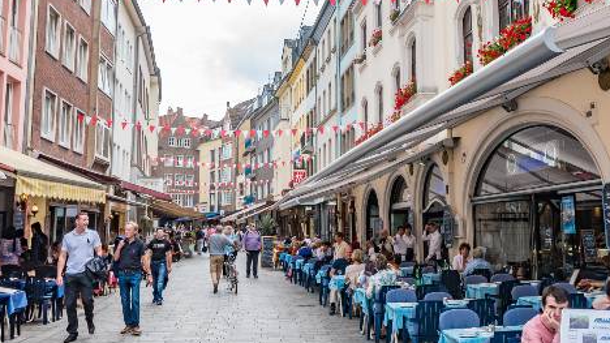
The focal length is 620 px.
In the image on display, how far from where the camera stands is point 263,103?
61650 mm

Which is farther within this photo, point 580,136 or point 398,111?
point 398,111

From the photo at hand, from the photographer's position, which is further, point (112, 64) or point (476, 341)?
point (112, 64)

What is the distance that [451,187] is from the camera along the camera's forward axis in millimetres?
15407

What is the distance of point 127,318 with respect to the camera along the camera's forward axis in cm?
1041

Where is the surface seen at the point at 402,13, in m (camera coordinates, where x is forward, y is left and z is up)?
(18.50, -2.93, 4.73)

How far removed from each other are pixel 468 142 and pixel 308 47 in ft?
81.6

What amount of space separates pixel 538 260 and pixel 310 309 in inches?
197

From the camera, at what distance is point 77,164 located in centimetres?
2487

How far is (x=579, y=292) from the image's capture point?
841 cm

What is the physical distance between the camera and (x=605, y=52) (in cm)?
853

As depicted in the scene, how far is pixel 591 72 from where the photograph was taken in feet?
30.9

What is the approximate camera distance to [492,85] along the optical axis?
598 cm

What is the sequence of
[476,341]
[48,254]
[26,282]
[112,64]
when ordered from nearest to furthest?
[476,341] → [26,282] → [48,254] → [112,64]

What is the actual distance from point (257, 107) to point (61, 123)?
142 feet

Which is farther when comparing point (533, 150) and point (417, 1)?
point (417, 1)

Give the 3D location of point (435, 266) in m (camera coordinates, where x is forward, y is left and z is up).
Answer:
(14.27, -3.06, -2.21)

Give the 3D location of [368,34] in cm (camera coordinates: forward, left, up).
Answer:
(2494, -257, 552)

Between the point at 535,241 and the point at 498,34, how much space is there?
14.9ft

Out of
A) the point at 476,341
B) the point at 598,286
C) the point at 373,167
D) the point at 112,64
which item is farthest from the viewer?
the point at 112,64

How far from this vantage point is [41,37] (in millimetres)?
20107

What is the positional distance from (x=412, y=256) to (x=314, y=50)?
21.6 metres

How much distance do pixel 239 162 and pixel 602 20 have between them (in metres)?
68.0
